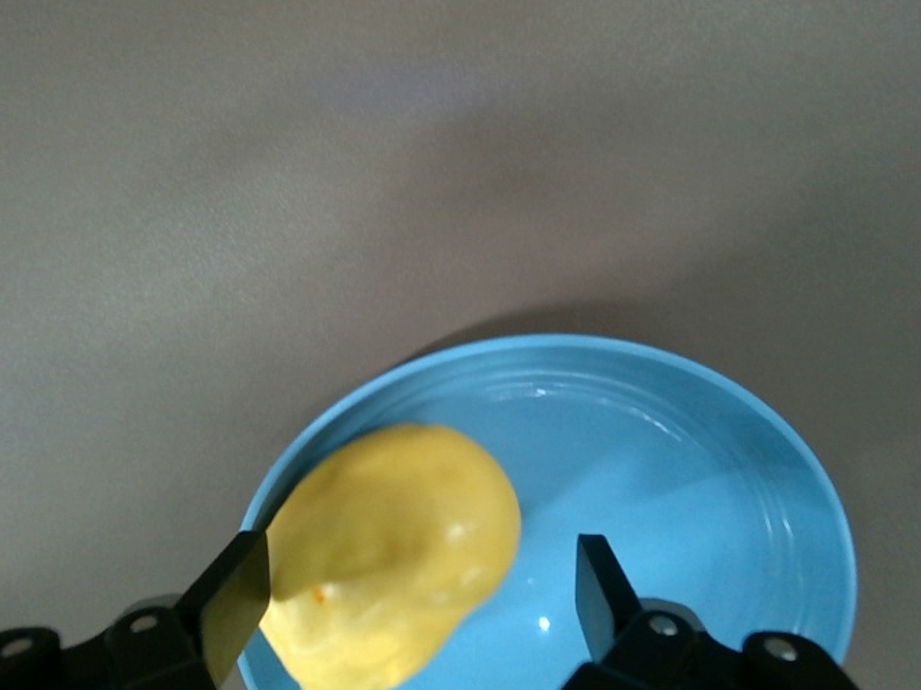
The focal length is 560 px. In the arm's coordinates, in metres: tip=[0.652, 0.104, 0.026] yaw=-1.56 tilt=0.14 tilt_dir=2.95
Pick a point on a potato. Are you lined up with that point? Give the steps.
Potato: at (390, 552)
Spot straight below the gripper: (427, 549)
Offset right in the image ~ -0.008 m
Offset up in the image ~ 0.013 m
Image right, in the arm's axes = (cos(yaw), sin(yaw)) = (cos(-1.56), sin(-1.56)) = (0.011, -1.000)
Image up, in the arm's axes = (-sin(yaw), cos(yaw)) = (1.000, 0.011)
Move = offset right * image right + offset up * image up = -0.008 * (0.011, -1.000) + 0.013 * (1.000, 0.011) = (0.013, 0.008) m
Target = tip + move = (0.652, 0.104) + (0.013, 0.008) = (0.665, 0.112) m
Distance to move = sqrt(0.013**2 + 0.008**2) = 0.015 m
Lined up (within 0.02 m)? 0.015 < 0.02, so yes
